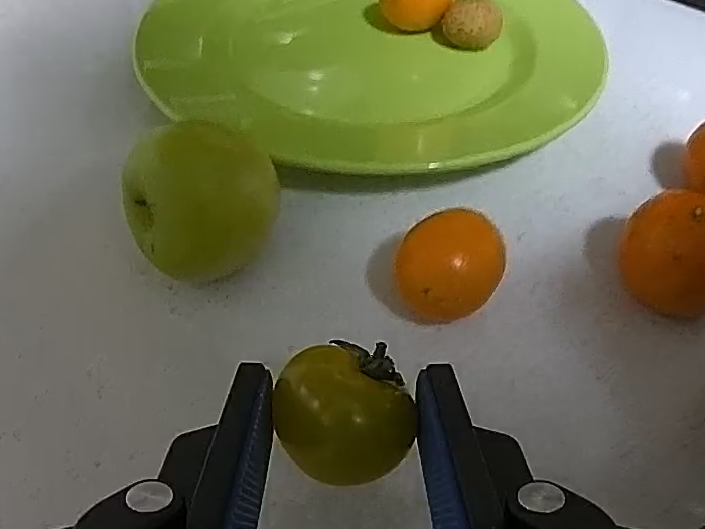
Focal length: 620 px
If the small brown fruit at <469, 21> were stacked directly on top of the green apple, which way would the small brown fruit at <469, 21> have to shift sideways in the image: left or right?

left

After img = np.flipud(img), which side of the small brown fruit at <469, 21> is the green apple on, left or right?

left

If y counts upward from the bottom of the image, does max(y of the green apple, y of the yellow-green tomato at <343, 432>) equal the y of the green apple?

yes

